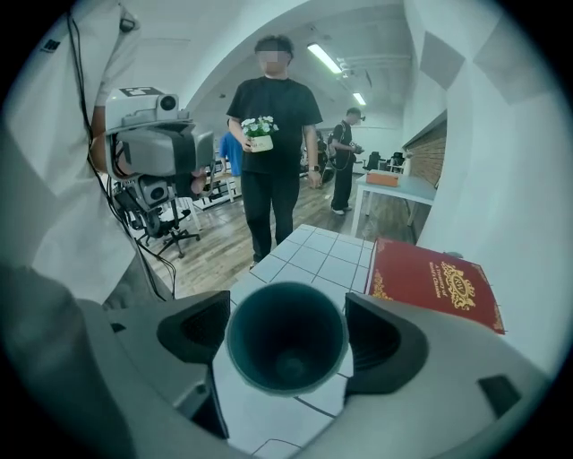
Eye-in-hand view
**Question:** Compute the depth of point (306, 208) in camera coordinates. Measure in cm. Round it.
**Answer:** 261 cm

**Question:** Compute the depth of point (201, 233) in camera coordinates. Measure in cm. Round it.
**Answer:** 199 cm

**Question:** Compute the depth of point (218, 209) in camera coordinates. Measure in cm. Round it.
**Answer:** 283 cm

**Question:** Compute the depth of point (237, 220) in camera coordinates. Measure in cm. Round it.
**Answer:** 228 cm

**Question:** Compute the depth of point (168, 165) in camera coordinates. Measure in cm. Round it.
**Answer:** 6 cm

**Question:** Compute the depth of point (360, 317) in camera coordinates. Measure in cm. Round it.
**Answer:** 5 cm

